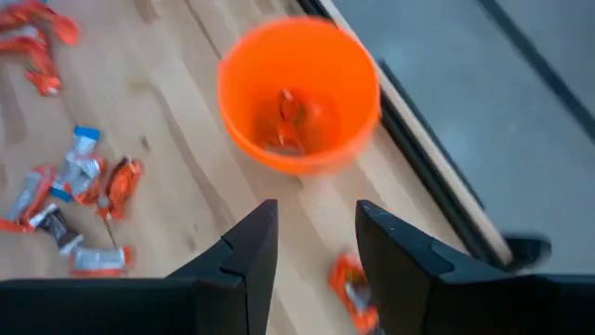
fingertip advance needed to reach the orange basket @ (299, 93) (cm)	29.5
